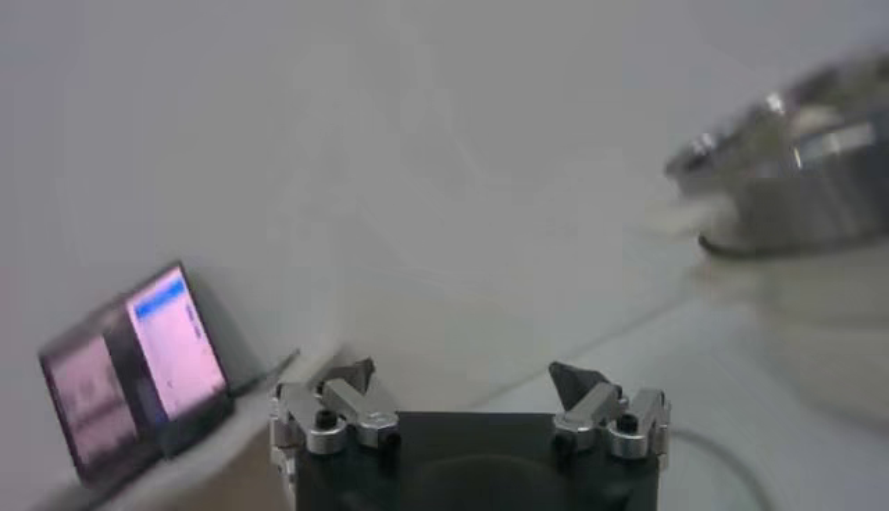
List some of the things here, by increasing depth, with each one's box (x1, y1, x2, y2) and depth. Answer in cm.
silver metal pot: [665, 49, 889, 255], 25.1 cm
black computer monitor: [39, 262, 232, 483], 77.1 cm

